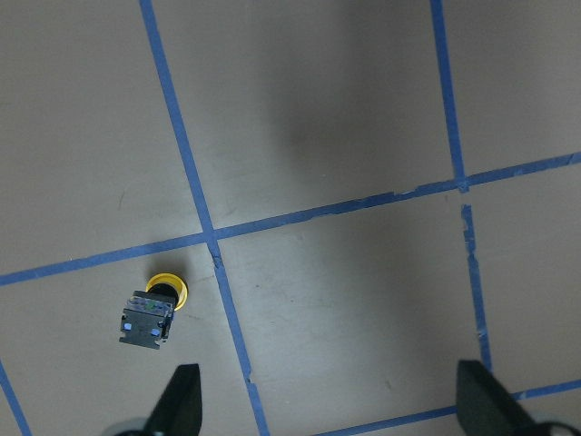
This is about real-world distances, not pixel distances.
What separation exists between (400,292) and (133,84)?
12.48 inches

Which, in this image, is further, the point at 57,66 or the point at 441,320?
the point at 441,320

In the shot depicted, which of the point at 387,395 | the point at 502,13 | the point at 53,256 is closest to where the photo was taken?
the point at 502,13

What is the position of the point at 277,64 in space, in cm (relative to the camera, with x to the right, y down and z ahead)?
(-1.7, -13.4, 37.0)

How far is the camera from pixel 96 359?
1.440ft

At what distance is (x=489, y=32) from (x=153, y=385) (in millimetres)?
471

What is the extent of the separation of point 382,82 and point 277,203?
14.5cm

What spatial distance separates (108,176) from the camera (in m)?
0.392

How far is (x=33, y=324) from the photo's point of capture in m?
0.428

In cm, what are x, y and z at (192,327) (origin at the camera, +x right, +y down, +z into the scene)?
(-10.7, 11.1, 43.2)

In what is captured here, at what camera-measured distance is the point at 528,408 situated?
1.513ft

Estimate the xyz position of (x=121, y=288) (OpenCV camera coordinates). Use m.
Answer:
(-0.174, 0.069, 0.420)

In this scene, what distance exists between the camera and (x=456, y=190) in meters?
0.401

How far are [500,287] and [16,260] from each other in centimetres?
47.7

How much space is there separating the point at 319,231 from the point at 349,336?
0.118 meters

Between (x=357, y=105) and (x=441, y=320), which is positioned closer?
(x=357, y=105)

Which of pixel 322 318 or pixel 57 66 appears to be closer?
pixel 57 66

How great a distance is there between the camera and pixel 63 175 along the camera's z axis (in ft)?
1.282

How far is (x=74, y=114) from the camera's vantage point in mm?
377

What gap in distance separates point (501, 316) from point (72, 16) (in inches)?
19.23

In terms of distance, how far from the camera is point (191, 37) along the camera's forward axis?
0.363 m

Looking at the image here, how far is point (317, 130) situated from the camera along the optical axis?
0.385 metres

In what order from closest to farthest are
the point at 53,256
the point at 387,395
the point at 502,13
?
1. the point at 502,13
2. the point at 53,256
3. the point at 387,395
